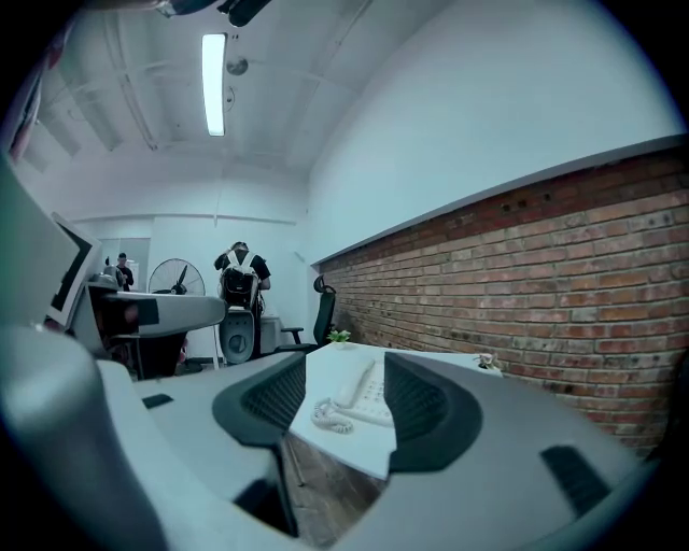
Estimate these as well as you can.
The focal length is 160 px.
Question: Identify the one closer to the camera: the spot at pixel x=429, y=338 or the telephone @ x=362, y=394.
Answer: the telephone @ x=362, y=394

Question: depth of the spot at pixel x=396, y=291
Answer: around 109.7 cm

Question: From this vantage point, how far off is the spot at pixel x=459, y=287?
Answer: around 71.5 cm

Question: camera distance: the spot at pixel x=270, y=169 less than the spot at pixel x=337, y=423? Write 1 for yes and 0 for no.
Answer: 0

